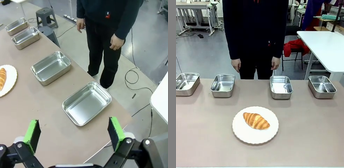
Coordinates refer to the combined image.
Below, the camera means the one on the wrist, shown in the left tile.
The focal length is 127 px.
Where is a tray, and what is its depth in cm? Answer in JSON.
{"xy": [87, 103], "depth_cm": 55.3}
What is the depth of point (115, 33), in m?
0.752
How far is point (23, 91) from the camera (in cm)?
61.9
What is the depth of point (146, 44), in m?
1.922
